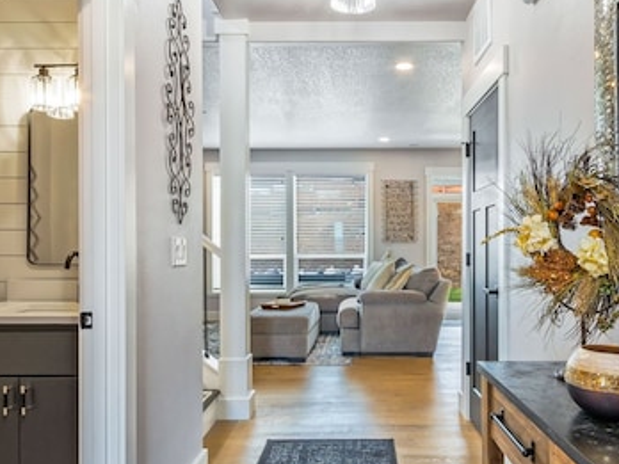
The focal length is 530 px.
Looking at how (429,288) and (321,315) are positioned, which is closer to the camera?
(429,288)

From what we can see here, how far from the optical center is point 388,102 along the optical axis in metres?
6.05

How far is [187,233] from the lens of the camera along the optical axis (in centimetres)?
252

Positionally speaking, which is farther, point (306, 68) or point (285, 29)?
point (306, 68)

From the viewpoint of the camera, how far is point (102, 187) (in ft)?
5.81

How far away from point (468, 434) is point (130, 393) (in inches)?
86.8

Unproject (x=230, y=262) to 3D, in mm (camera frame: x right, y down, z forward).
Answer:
(-536, 218, 3721)

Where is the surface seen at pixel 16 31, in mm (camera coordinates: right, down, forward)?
(-1361, -933, 2691)

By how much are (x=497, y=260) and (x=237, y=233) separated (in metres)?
1.75

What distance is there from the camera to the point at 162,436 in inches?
84.4

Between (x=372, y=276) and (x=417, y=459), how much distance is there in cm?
420

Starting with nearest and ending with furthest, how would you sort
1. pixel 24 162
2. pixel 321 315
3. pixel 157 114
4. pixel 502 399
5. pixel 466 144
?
1. pixel 502 399
2. pixel 157 114
3. pixel 24 162
4. pixel 466 144
5. pixel 321 315

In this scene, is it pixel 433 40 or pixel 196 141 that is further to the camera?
pixel 433 40

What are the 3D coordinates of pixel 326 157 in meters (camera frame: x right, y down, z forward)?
(0.30, -1.17, 8.60)

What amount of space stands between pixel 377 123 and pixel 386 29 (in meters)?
3.23

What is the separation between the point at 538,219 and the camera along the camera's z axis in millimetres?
1314

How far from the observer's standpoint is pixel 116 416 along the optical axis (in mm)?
1731

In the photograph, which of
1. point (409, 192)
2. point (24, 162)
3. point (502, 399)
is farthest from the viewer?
point (409, 192)

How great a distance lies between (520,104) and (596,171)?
1108mm

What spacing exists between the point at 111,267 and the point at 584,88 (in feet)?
5.61

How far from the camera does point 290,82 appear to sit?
549 cm

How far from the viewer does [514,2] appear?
263cm

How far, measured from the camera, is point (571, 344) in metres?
1.82
